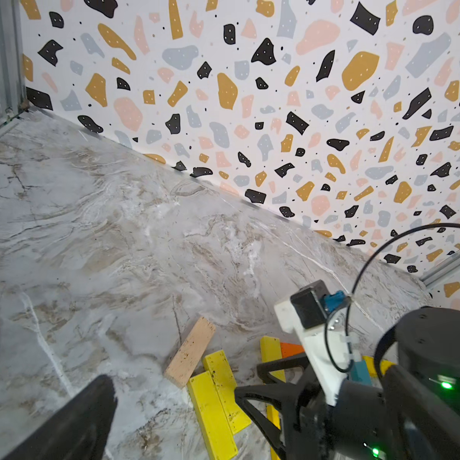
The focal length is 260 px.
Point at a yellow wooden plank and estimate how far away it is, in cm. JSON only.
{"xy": [201, 387], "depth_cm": 31.7}
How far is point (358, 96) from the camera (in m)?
0.509
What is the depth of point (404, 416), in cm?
8.2
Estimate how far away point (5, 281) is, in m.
0.300
